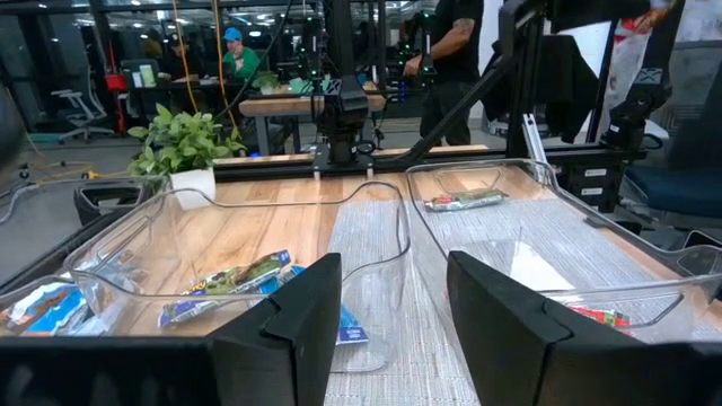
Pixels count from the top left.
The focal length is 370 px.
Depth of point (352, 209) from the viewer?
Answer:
around 59.6 centimeters
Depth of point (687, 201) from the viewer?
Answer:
around 161.2 centimeters
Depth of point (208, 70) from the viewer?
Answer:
around 384.8 centimeters
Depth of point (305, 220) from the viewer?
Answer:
around 56.7 centimeters
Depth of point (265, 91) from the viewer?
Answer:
around 221.7 centimeters
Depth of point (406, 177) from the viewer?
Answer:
around 73.0 centimeters
